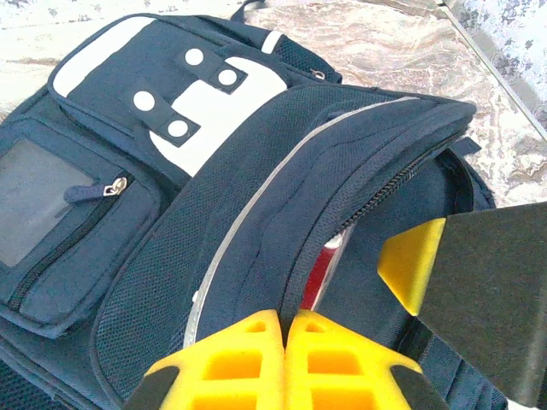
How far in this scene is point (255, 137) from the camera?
22.1 cm

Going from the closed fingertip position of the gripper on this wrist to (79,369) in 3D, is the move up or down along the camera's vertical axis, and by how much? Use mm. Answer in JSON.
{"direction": "down", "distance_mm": 63}

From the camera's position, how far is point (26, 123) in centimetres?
27.2

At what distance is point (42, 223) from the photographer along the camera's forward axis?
23.1 cm

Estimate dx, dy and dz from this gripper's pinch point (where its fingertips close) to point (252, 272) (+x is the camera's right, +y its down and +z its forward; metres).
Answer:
(-0.010, -0.011, 0.029)

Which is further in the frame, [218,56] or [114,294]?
[218,56]

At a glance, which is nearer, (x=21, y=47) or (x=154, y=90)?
(x=154, y=90)

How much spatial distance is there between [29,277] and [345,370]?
0.225m

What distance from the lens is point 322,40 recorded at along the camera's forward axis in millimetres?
469

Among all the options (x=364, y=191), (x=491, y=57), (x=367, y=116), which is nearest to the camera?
(x=364, y=191)

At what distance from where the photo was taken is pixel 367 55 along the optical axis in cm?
47.0

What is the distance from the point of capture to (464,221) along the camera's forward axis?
0.359 ft

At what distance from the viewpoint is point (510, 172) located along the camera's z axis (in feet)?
1.364

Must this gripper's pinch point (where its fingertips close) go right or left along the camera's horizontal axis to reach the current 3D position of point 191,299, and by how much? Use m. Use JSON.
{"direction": "left", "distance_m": 0.050}

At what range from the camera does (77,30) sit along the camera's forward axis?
416 mm

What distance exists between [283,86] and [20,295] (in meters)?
0.231

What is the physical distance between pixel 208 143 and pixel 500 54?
1.843 ft

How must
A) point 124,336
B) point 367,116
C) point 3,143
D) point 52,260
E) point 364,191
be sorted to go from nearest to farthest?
point 364,191 → point 367,116 → point 124,336 → point 52,260 → point 3,143

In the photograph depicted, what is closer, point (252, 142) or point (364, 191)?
point (364, 191)

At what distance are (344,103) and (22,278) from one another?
0.795 feet

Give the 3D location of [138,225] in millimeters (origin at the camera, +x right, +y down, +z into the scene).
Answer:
(-91, 13, 219)

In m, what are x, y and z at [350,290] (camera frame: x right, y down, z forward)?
(0.043, 0.050, 0.196)

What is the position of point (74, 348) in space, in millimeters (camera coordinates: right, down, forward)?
(-124, 88, 202)

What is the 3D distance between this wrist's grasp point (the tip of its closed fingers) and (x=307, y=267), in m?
0.019

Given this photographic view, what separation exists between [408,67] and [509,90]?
15.4cm

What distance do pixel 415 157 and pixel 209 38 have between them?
0.243 m

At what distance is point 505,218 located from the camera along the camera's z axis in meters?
0.101
